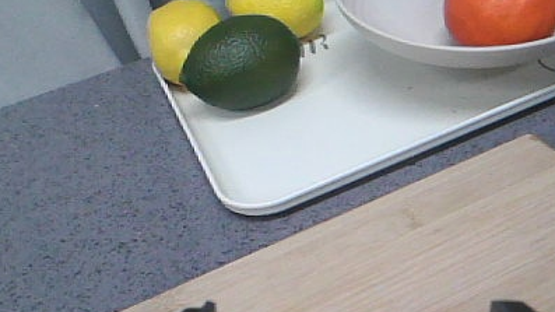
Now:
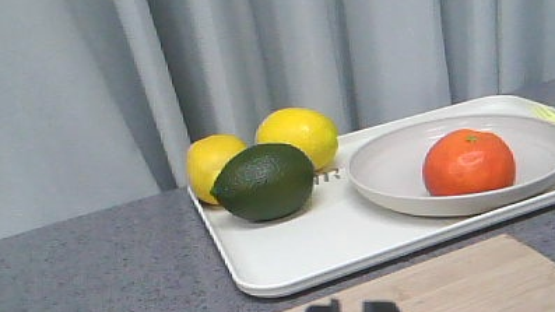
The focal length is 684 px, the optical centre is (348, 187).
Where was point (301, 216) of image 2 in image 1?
[287, 101]
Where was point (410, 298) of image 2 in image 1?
[423, 226]
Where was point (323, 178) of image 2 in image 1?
[309, 48]
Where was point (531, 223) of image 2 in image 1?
out of view
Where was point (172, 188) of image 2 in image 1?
[134, 59]
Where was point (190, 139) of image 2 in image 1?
[150, 2]
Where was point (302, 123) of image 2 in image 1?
out of view
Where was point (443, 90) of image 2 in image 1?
out of view
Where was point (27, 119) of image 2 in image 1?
out of view
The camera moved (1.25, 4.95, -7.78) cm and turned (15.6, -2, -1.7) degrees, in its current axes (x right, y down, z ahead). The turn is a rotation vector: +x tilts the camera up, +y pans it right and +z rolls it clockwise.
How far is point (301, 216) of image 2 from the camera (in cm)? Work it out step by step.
Same point in image 1: (287, 101)
Lens distortion: small
Corrected for the turn = (287, 101) rotated by (-15.6, 2, 1.7) degrees = (311, 287)
Disparity in y = 287 - 216 = 71 px
Pixels from centre = 287 - 187 = 100 px
Depth = (focal length * move down - pixels from centre * move ahead) / disparity = (684 * 4.95 - 100 * (-7.78)) / 71 = (3385.8 - (-778)) / 71 = 4163.8 / 71 = 58.6 cm
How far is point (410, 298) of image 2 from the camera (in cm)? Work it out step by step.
Same point in image 1: (423, 226)
Lens distortion: small
Corrected for the turn = (423, 226) rotated by (-15.6, 2, 1.7) degrees = (448, 424)
Disparity in y = 424 - 298 = 126 px
Pixels from centre = 424 - 187 = 237 px
Depth = (focal length * move down - pixels from centre * move ahead) / disparity = (684 * 4.95 - 237 * (-7.78)) / 126 = (3385.8 - (-1843.86)) / 126 = 5229.66 / 126 = 41.5 cm
